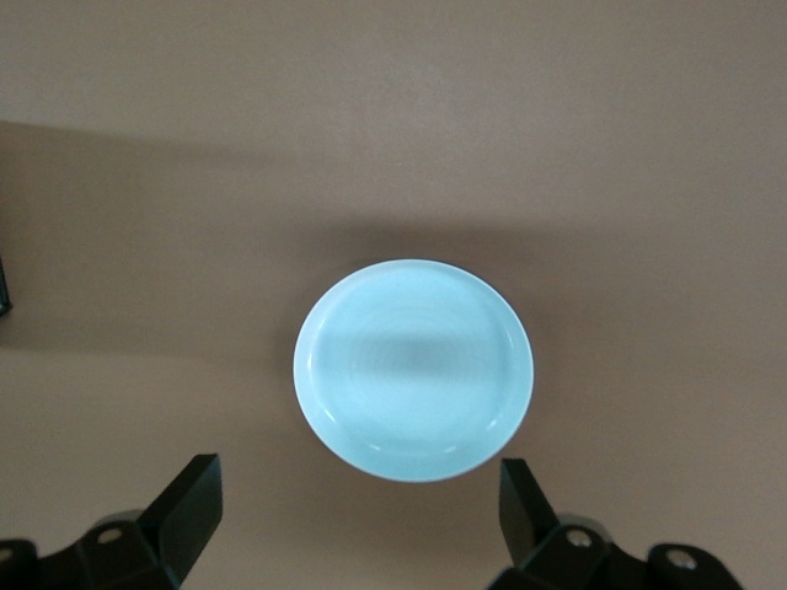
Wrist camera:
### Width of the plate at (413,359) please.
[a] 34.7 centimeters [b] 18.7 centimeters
[b] 18.7 centimeters

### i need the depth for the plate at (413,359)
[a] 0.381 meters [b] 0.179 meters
[a] 0.381 meters

